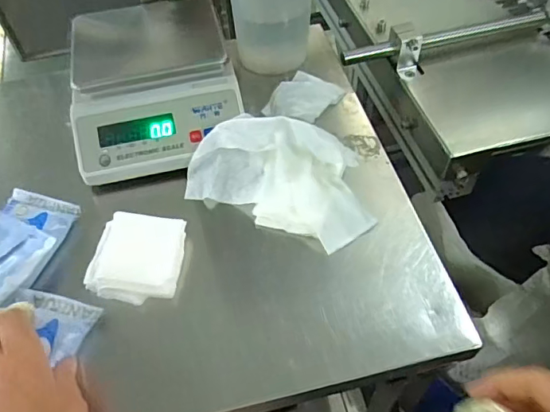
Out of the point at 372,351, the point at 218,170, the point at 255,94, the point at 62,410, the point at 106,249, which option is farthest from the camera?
the point at 255,94

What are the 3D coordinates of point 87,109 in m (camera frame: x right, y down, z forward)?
(-0.201, -0.104, 0.520)

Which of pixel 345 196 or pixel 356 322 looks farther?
pixel 345 196

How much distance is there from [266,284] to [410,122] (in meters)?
0.33

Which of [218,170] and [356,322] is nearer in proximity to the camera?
[356,322]

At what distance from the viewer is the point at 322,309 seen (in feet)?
1.45

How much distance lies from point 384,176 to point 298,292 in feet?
0.57

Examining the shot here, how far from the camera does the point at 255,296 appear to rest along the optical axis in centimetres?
45.3

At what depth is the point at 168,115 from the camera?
0.54 metres

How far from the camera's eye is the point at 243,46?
62.6 centimetres

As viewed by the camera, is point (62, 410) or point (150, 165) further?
point (150, 165)

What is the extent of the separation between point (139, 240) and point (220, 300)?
97 millimetres

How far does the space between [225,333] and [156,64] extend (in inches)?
14.69

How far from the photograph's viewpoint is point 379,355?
422 millimetres

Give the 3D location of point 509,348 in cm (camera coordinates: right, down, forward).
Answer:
(32.5, 19.9, 68.4)

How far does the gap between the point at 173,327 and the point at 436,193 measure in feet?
1.26

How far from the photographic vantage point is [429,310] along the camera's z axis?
1.453ft

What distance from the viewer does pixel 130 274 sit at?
0.45 metres

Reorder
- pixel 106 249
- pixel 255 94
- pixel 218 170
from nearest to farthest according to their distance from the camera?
pixel 106 249 < pixel 218 170 < pixel 255 94

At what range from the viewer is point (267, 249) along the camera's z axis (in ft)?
1.61

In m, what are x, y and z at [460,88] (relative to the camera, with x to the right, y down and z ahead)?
(0.284, -0.180, 0.753)

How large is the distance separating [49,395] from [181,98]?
32.8cm

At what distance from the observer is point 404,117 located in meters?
0.68
